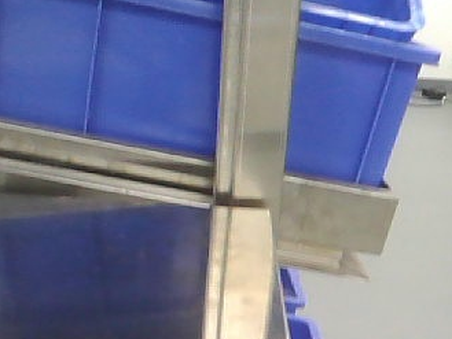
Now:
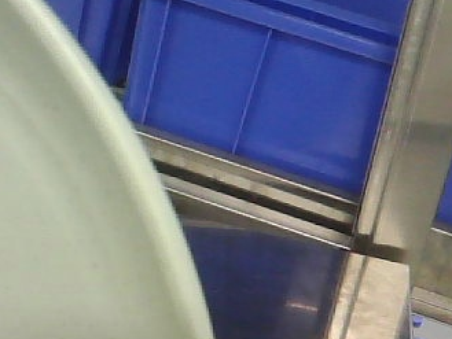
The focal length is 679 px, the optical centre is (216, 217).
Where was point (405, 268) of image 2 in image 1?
[266, 211]
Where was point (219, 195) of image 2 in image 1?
[78, 173]
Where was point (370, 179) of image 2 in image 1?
[220, 132]
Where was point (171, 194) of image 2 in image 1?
[30, 178]
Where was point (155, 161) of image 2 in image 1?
[3, 148]
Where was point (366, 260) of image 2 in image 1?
[230, 212]
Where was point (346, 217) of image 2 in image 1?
[207, 181]
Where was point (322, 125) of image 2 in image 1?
[168, 92]
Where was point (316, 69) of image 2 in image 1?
[153, 36]
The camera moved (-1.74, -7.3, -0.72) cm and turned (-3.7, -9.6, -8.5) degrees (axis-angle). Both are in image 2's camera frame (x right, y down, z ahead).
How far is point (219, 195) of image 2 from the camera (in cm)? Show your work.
Match in image 1: (78, 173)
Lens distortion: small
With the camera's turn undone = (78, 173) rotated by (3.7, 9.6, 8.5) degrees = (204, 119)
Disparity in y = 119 - 195 = -76 px
Pixels from centre = 119 - 217 = -98 px
Depth = (focal length · move down - pixels from centre · move ahead) / disparity = (679 · (-7.3) - (-98) · (-0.72)) / (-76) = (-4956.7 - 70.56) / (-76) = -5027.26 / (-76) = 66.1 cm
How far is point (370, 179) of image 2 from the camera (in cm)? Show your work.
Match in image 1: (220, 132)
Lens distortion: small
With the camera's turn undone = (220, 132) rotated by (3.7, 9.6, 8.5) degrees = (352, 95)
Disparity in y = 95 - 179 = -84 px
Pixels from centre = 95 - 217 = -122 px
Depth = (focal length · move down - pixels from centre · move ahead) / disparity = (679 · (-7.3) - (-122) · (-0.72)) / (-84) = (-4956.7 - 87.84) / (-84) = -5044.54 / (-84) = 60.1 cm
